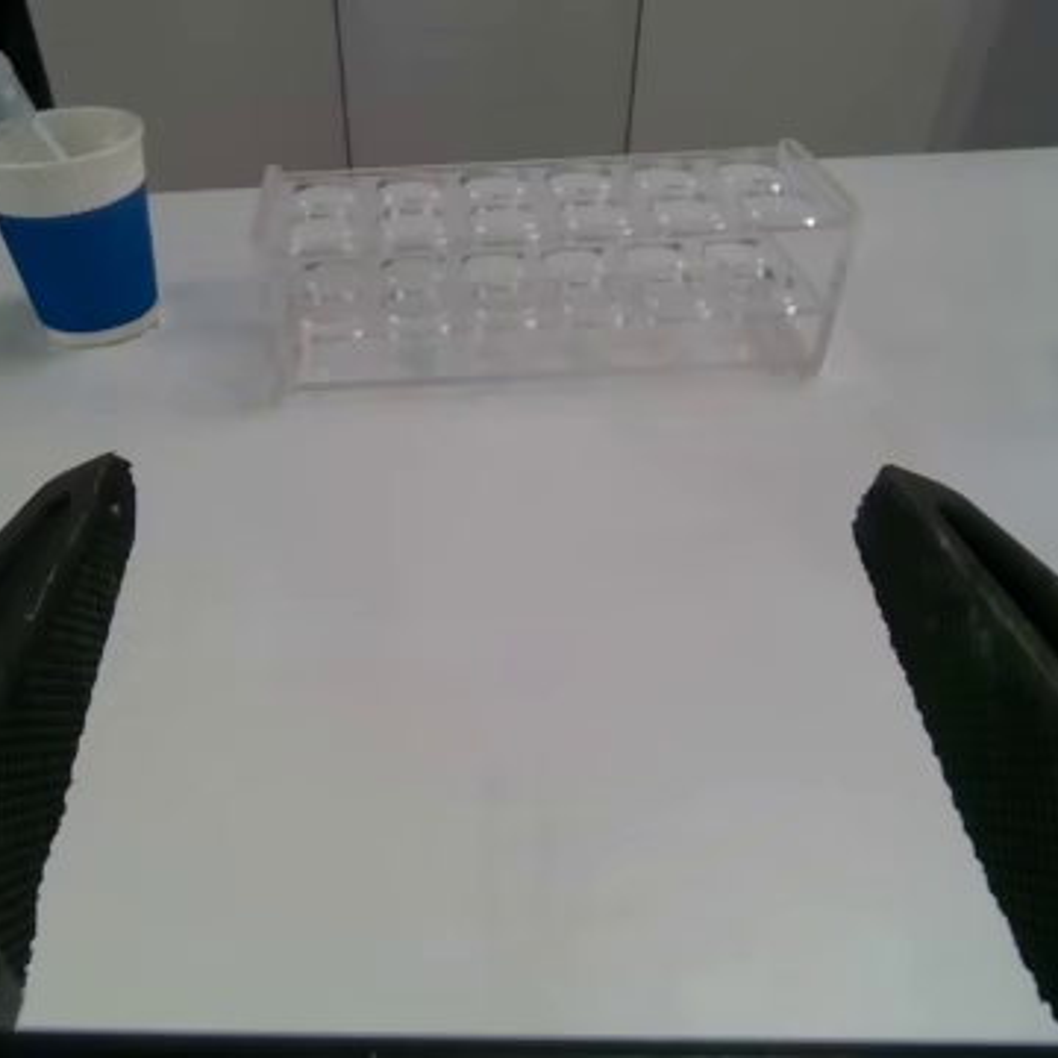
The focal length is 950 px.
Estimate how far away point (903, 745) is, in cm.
26.5
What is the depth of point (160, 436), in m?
0.398
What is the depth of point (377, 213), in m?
0.396
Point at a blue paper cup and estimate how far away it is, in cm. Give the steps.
Location: (66, 204)
Opposite edges: (41, 114), (131, 335)
Size in pixels = √((131 − 41)² + (335 − 114)²) = 239 px
Actual size ≈ 10.9 cm
Depth = focal length × actual size ÷ size in pixels = 950 × 10.9 ÷ 239 = 43.3 cm
